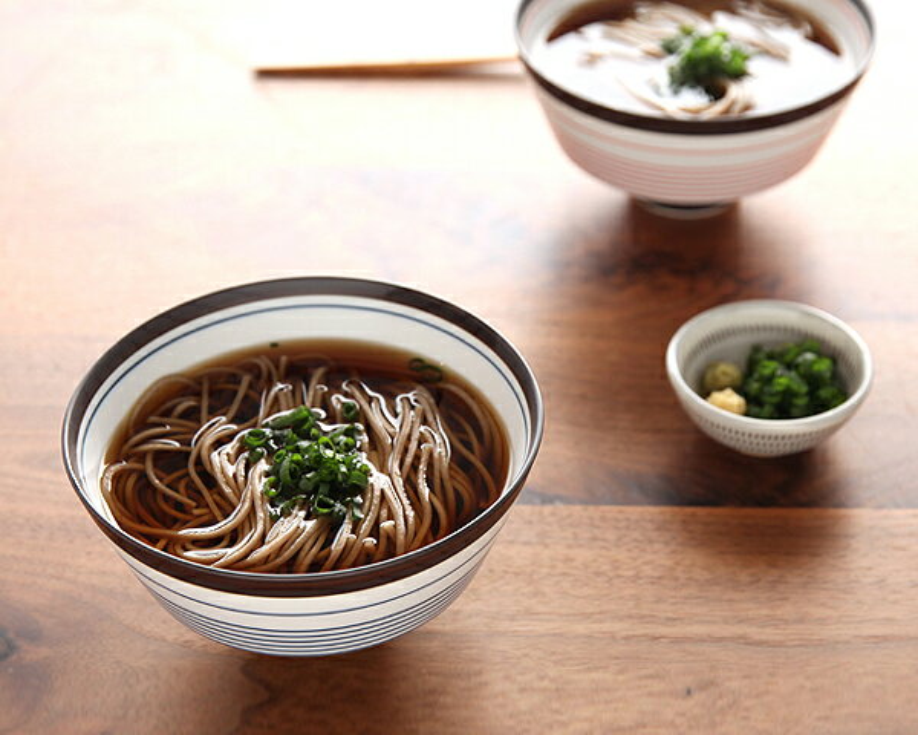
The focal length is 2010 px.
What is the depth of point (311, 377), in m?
0.74
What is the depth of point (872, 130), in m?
0.99
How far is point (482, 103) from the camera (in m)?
1.01
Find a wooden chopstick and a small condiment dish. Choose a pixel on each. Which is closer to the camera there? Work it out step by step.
Wooden chopstick: at (384, 68), depth ≈ 103.8 cm
Small condiment dish: at (736, 346), depth ≈ 82.2 cm
Depths: 82.2 < 103.8
Answer: small condiment dish
